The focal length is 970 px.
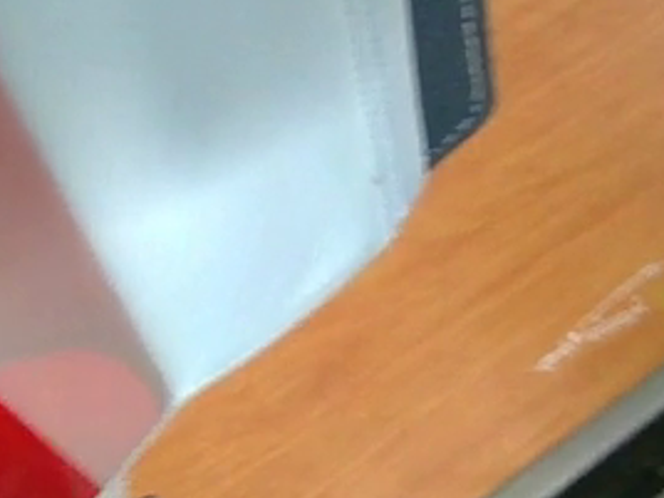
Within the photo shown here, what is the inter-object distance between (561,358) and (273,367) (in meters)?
0.12

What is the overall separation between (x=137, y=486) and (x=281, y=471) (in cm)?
4.4

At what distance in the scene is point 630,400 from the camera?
1.146 feet

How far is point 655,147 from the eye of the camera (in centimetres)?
21.0

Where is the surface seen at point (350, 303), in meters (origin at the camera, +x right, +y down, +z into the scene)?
(0.003, 0.009, 0.167)

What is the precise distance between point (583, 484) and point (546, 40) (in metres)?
0.25

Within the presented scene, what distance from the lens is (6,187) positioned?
8.1cm

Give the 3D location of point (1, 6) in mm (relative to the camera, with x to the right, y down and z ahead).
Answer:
(-26, -19, 73)

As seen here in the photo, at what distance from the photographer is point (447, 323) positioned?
20.2cm

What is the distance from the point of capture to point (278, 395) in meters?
0.17

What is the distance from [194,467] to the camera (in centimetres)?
17.1

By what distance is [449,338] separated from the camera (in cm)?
20.8

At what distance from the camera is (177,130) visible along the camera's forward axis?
9.6 centimetres

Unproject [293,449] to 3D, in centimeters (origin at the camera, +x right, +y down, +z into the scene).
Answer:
(-0.8, 4.0, 19.5)

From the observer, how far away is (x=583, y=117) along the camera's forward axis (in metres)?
0.18

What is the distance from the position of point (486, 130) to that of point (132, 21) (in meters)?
0.08
